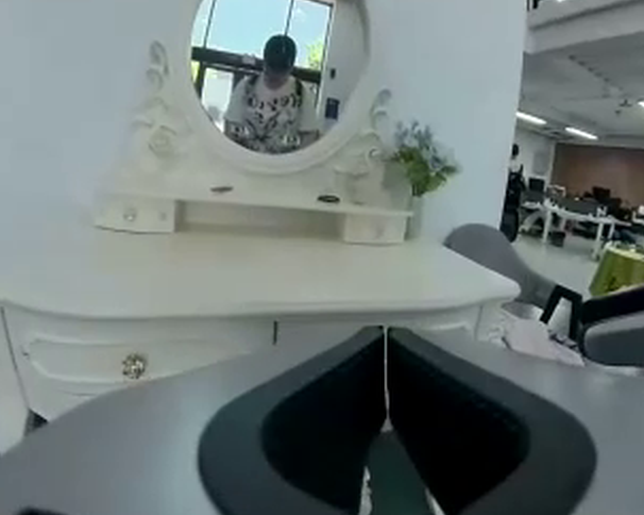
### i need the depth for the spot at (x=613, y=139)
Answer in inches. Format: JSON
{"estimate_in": 157.4}

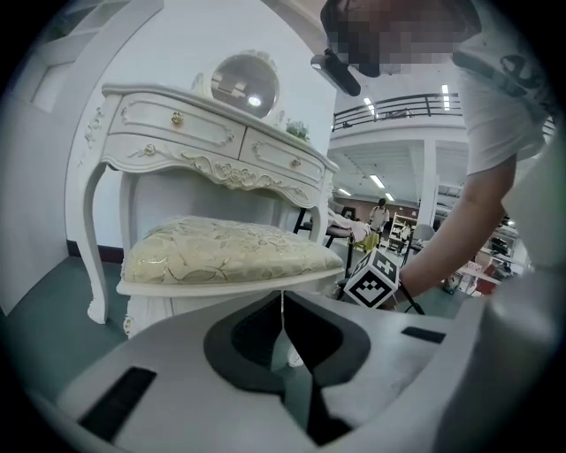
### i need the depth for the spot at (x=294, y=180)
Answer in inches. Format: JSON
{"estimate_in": 19.4}

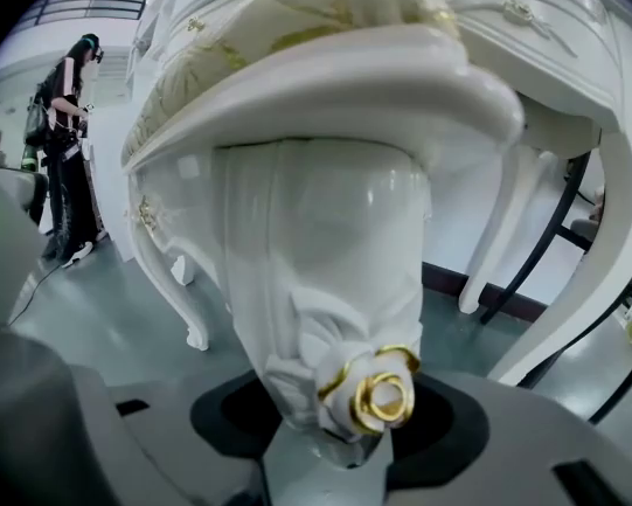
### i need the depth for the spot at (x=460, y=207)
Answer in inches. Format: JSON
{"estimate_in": 17.1}

